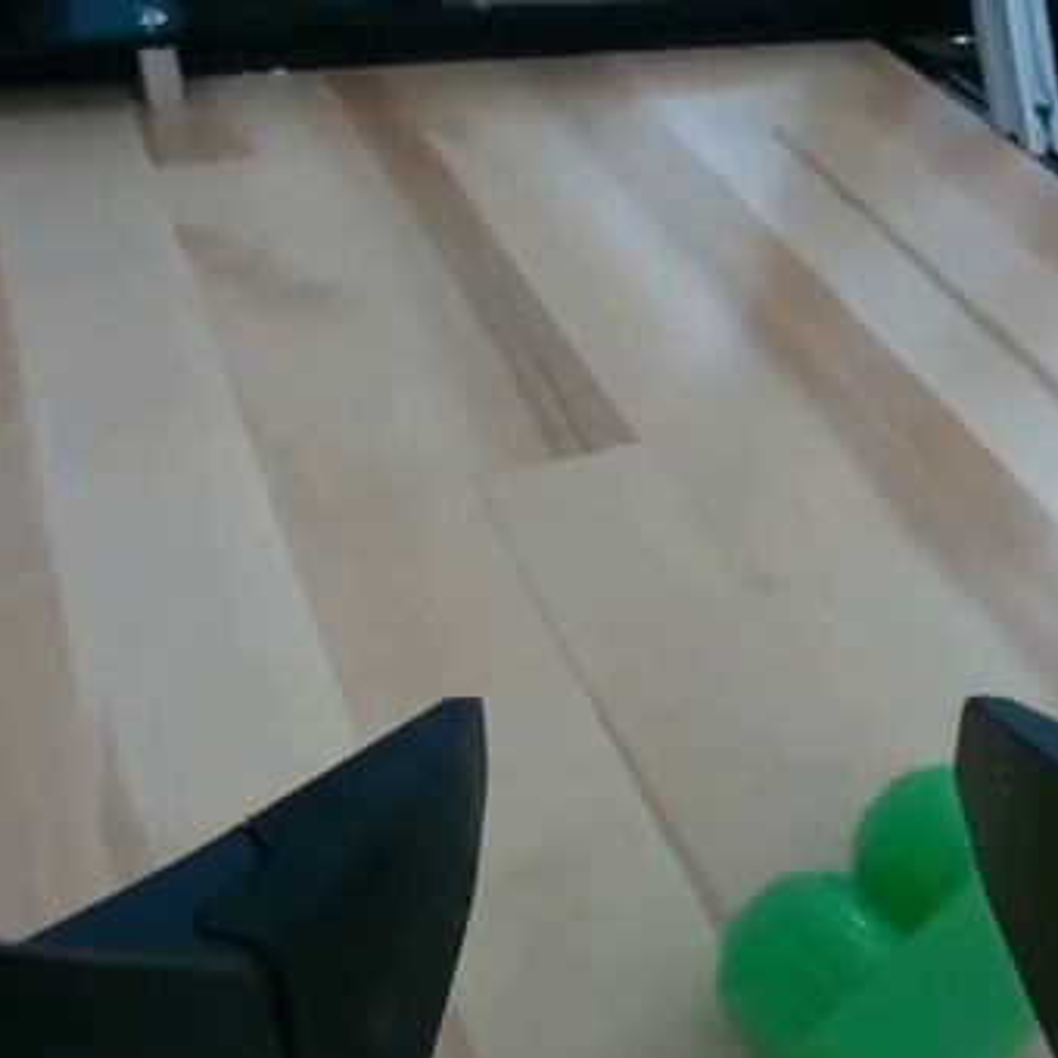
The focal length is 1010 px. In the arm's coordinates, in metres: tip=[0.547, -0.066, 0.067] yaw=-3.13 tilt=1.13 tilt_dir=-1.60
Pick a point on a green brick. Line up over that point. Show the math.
Green brick: pixel (866, 963)
Where the gripper would land: (668, 1005)
Offset right in the picture ≈ 0.026 m
Offset up in the picture ≈ -0.001 m
Picture right, in the arm's axes = (cos(yaw), sin(yaw)) = (cos(-3.13), sin(-3.13)) = (-1.000, -0.012)
Picture up, in the arm's axes = (-sin(yaw), cos(yaw)) = (0.012, -1.000)
Move = offset right * picture right + offset up * picture up = 0.026 * (-1.000, -0.012) + (-0.001) * (0.012, -1.000) = (-0.026, 0.001) m
Target = tip + move = (0.547, -0.066) + (-0.026, 0.001) = (0.521, -0.065) m
Distance to move = sqrt((-0.026)^2 + 0.001^2) = 0.026 m
Lined up to begin with (within 0.02 m)? 0.026 >= 0.02, so no
